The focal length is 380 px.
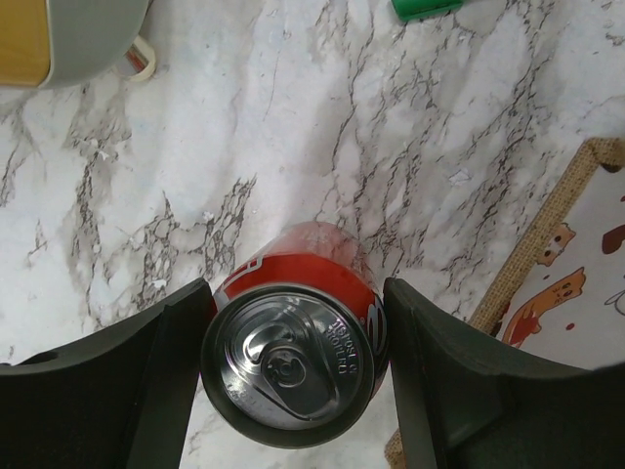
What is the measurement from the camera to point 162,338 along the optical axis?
96 millimetres

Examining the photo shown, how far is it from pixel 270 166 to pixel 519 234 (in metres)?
0.145

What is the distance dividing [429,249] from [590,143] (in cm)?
9.8

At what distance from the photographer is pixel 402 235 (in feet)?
0.722

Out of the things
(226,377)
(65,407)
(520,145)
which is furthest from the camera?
(520,145)

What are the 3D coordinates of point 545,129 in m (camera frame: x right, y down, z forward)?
(0.122, -0.059, 0.201)

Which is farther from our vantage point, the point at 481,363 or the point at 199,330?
the point at 199,330

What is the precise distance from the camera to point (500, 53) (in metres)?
0.198

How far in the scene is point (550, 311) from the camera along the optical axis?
16.3 cm

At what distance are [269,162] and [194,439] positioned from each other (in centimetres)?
19.3

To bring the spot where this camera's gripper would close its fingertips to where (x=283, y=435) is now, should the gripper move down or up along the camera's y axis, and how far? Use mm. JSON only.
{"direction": "down", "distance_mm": 43}

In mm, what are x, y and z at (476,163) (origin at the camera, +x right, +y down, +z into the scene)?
(88, -42, 209)

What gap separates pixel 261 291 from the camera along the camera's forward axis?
0.378 feet

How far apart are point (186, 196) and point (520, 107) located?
0.195 meters

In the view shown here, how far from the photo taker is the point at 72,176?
0.239 m

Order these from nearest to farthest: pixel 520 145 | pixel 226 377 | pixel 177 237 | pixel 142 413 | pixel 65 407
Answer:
pixel 65 407, pixel 142 413, pixel 226 377, pixel 520 145, pixel 177 237

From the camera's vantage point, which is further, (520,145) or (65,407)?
(520,145)

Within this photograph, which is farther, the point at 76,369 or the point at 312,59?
the point at 312,59

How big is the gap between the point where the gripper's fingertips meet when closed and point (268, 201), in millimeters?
90

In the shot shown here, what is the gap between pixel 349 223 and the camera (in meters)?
0.222

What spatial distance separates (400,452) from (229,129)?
22.6cm

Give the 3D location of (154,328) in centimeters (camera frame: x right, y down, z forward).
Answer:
(-4.0, 2.2, 9.5)

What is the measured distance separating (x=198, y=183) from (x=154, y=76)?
0.066 meters

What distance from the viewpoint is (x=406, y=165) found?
21.3 centimetres

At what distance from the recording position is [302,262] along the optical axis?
125mm

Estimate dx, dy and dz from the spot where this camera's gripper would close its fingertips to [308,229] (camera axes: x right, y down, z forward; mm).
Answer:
(3, -24, 53)

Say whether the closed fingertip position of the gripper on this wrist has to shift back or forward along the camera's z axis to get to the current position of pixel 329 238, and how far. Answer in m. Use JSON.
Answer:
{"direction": "forward", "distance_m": 0.027}
